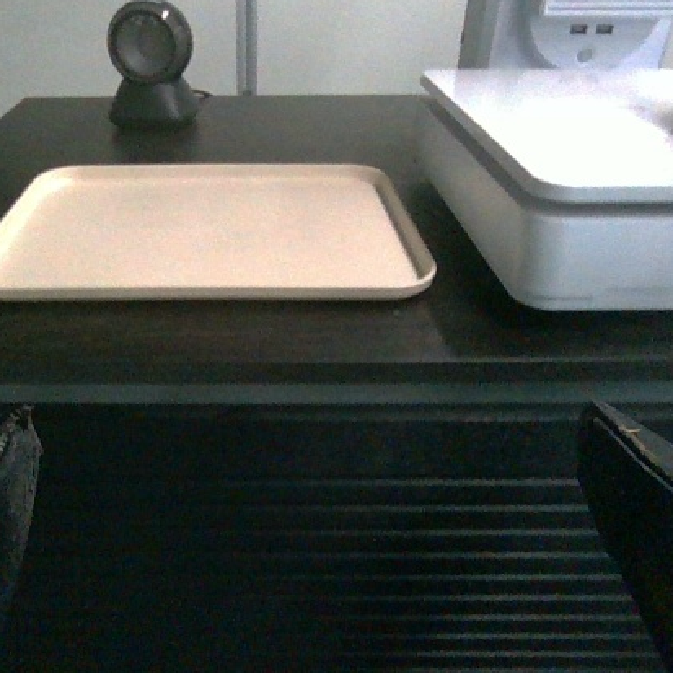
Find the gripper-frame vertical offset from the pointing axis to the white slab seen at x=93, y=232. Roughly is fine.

down: 0.14 meters

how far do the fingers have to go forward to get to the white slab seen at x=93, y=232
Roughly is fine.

around 0.38 meters

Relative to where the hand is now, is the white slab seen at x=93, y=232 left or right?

left

